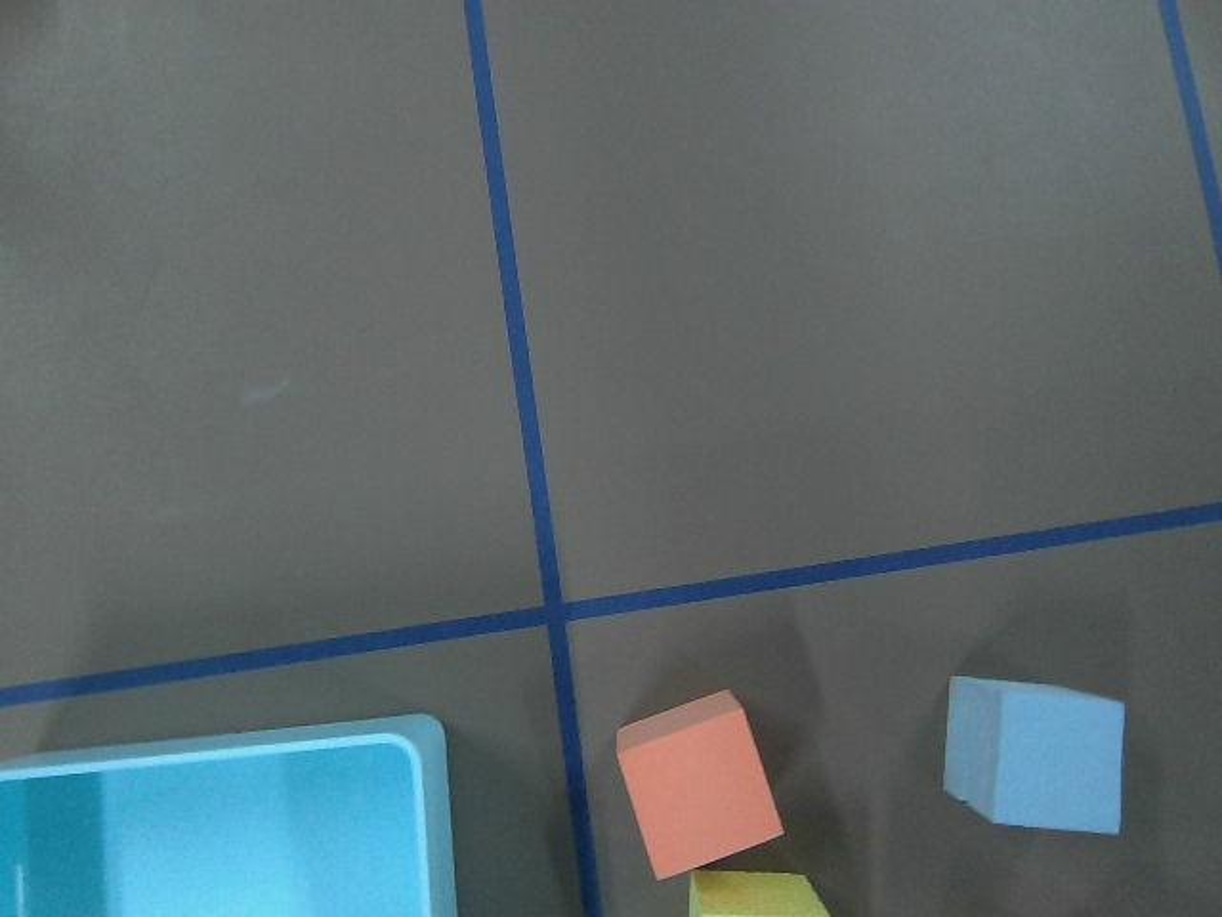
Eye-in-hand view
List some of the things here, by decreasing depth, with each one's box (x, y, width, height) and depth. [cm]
- light blue plastic bin: [0, 714, 456, 203]; 46.6 cm
- red cube: [617, 692, 166, 187]; 41.1 cm
- light blue cube: [943, 676, 182, 159]; 40.9 cm

